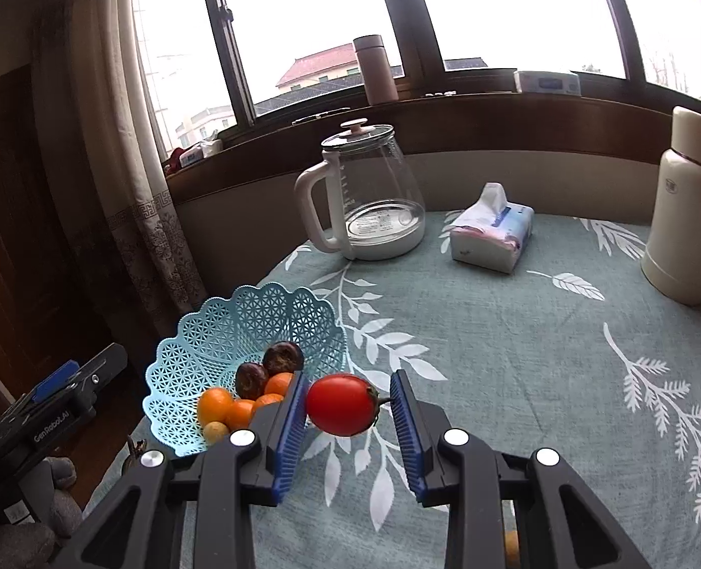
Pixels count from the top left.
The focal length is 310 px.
**Question:** How far apart, point to point, are the surface at (259, 171) and the surface at (536, 354)?
[1] 74.0 centimetres [2] 38.6 centimetres
**Answer:** [1] 74.0 centimetres

**Question:** Please tell me the depth of the surface at (401, 322) as seen from the camera.
[1] 33.6 centimetres [2] 17.4 centimetres [3] 65.0 centimetres [4] 125.8 centimetres
**Answer:** [1] 33.6 centimetres

**Question:** Tell me: the surface at (261, 491) or the surface at (196, 213), which is nearer the camera?
[1] the surface at (196, 213) [2] the surface at (261, 491)
**Answer:** [2] the surface at (261, 491)

**Question:** For this image, determine the depth of the surface at (445, 329).
[1] 49.1 centimetres [2] 31.0 centimetres
**Answer:** [2] 31.0 centimetres

**Question:** What's the camera's distance to the surface at (259, 171)?
[1] 74.7 centimetres [2] 140.1 centimetres
**Answer:** [1] 74.7 centimetres

**Question:** How far does the surface at (325, 481) lie from the point of view of this shot?
[1] 44.1 centimetres [2] 94.3 centimetres [3] 201.3 centimetres [4] 20.7 centimetres
**Answer:** [4] 20.7 centimetres

**Question:** Please report the distance between the lens and the surface at (536, 354).
[1] 16.7 centimetres [2] 25.3 centimetres [3] 11.1 centimetres [4] 38.2 centimetres
**Answer:** [2] 25.3 centimetres

